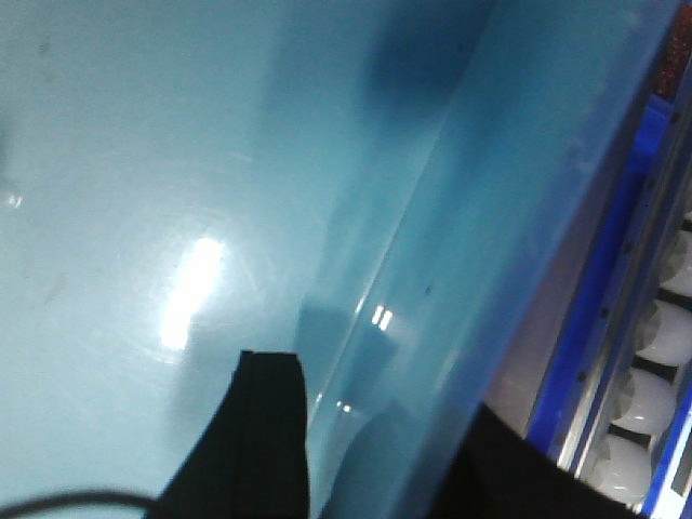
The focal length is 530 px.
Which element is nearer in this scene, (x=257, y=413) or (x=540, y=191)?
(x=257, y=413)

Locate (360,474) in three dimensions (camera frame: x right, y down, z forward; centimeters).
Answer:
(0.3, 4.4, 10.3)

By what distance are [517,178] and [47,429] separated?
0.512 feet

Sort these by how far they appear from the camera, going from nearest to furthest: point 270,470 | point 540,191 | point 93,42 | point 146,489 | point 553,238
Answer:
point 270,470 → point 540,191 → point 93,42 → point 146,489 → point 553,238

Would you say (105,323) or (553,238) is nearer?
(105,323)

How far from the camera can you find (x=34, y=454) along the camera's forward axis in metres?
0.167

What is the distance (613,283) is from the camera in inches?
9.36

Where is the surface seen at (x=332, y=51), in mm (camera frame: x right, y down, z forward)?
(-4, -59, 165)

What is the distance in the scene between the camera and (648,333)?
238mm

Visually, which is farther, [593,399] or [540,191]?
[593,399]

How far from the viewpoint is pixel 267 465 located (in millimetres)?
76

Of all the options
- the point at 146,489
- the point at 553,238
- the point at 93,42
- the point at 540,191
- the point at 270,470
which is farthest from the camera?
the point at 553,238

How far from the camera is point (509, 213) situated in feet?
0.397

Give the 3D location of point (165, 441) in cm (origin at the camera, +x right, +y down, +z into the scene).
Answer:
(-5.8, 6.5, 17.5)

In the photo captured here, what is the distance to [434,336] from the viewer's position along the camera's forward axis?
0.137 meters

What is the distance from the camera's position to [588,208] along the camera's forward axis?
0.238 m

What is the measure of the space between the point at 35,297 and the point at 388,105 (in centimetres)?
12.1

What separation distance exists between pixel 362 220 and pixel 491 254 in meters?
0.052

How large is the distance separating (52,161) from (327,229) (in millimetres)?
82

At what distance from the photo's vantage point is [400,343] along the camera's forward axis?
156 millimetres

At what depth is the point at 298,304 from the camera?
0.176 meters

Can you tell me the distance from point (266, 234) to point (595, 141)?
0.148m

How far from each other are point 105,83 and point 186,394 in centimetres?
9.8
